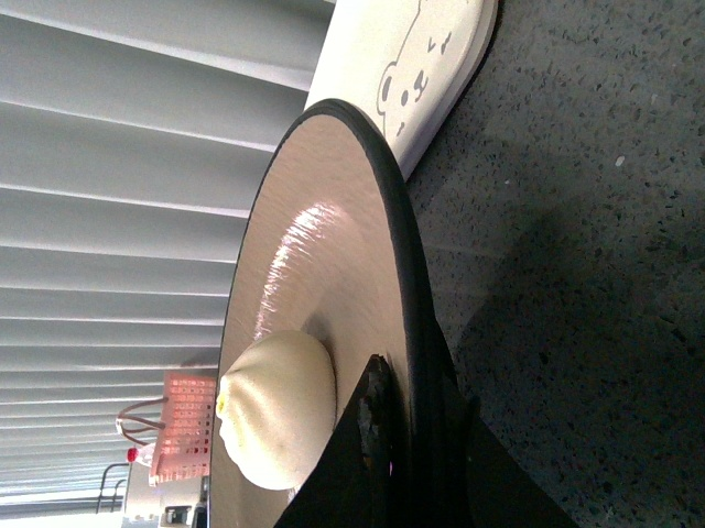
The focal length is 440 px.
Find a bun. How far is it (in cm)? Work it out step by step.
Pixel: (281, 407)
Edges: (276, 333), (276, 491)
Apparent span = 491 - 333 = 158 px
Real span ≈ 5.6 cm
Distance from the camera = focal length · real span / apparent span = 440 · 5.6 / 158 = 15.6 cm
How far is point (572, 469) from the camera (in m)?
0.13
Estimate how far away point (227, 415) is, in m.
0.16
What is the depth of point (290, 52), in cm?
50.8
